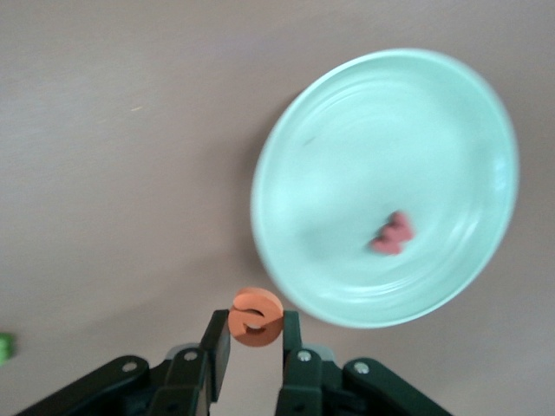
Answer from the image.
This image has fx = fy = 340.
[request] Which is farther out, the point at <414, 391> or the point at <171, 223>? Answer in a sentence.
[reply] My answer is the point at <171, 223>.
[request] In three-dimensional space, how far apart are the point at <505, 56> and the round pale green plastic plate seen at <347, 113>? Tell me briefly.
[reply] Close to 5.2 inches.
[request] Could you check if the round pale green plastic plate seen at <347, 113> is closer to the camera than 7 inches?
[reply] No.
